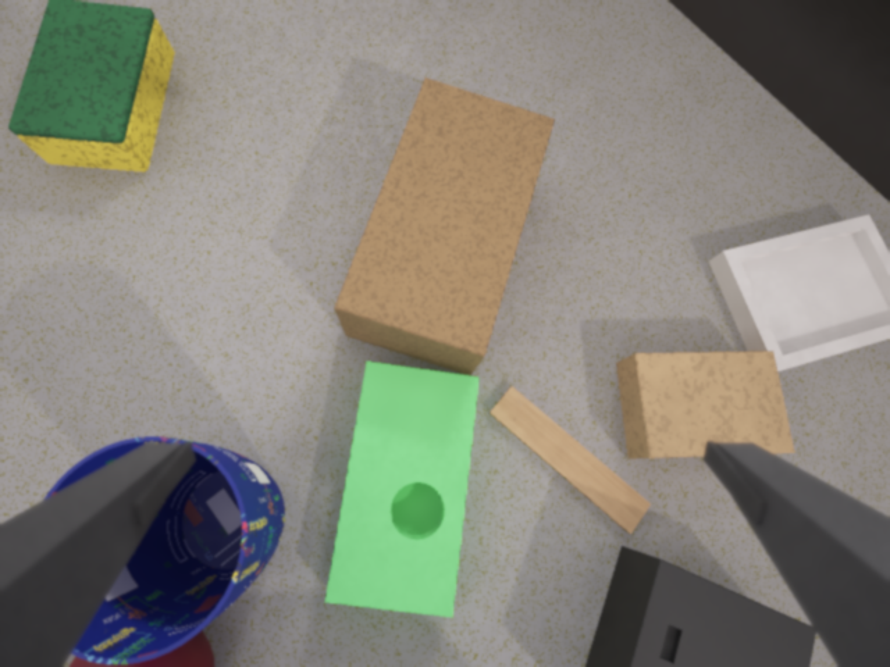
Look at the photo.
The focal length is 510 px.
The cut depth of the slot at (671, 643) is 5 millimeters.
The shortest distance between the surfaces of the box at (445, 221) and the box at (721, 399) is 91 millimeters.
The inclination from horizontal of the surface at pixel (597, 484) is 0°.
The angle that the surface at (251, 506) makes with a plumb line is 0°.
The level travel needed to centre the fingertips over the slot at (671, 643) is 155 millimeters.
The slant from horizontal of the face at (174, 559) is 79°.
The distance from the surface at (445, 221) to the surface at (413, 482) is 157 millimeters.
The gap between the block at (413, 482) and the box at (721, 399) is 97 millimeters.
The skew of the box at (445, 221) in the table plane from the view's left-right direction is 73°.
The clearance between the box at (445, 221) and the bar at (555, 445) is 24 millimeters.
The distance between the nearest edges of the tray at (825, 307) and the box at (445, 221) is 142 millimeters.
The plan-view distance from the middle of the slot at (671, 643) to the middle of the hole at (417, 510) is 141 millimeters.
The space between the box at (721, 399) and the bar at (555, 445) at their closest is 14 millimeters.
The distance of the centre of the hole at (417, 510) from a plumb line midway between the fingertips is 26 millimeters.
